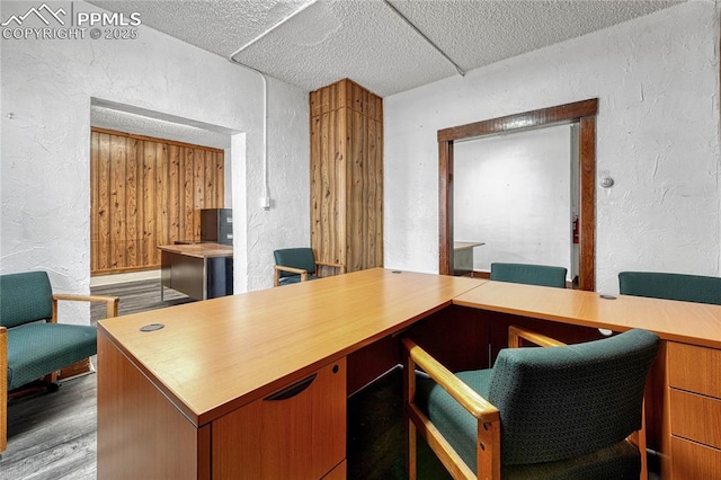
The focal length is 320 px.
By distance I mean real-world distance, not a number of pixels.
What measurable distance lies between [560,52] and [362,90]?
2.01 meters

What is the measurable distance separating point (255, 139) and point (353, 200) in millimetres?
1255

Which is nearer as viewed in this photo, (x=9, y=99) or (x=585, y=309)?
(x=585, y=309)

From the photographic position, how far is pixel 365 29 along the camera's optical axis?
268 centimetres

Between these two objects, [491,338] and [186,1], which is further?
[186,1]

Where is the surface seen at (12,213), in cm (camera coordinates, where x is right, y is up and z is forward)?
(-230, 18, 212)

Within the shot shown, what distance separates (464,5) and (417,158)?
1.65 metres

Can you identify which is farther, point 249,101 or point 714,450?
point 249,101

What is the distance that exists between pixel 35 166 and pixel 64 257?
65cm

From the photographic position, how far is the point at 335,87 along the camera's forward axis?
3730 mm

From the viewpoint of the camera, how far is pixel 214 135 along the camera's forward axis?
19.3ft

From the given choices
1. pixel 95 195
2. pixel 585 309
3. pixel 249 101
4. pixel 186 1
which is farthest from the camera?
pixel 95 195

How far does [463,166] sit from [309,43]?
423 cm

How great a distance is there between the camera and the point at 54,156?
2.26m

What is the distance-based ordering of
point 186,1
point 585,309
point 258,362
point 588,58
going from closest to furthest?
point 258,362 < point 585,309 < point 186,1 < point 588,58

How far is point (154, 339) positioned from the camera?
103 centimetres

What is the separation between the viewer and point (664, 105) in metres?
2.47

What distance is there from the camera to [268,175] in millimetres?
3596

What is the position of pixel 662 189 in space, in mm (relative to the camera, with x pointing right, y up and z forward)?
(2347, 389, 2490)

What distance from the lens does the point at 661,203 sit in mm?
2496

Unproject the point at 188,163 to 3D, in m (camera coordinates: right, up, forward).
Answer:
(-3.50, 1.55, 6.54)

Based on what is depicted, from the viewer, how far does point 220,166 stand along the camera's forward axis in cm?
702

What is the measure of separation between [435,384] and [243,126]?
3133mm
